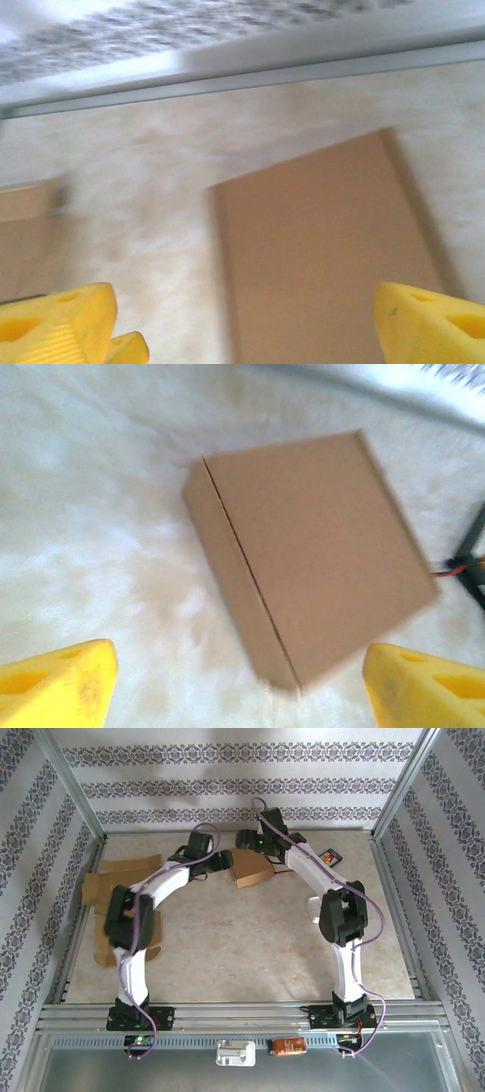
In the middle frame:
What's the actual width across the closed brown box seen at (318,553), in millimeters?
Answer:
156 mm.
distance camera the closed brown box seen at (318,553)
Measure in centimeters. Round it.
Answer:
20 cm.
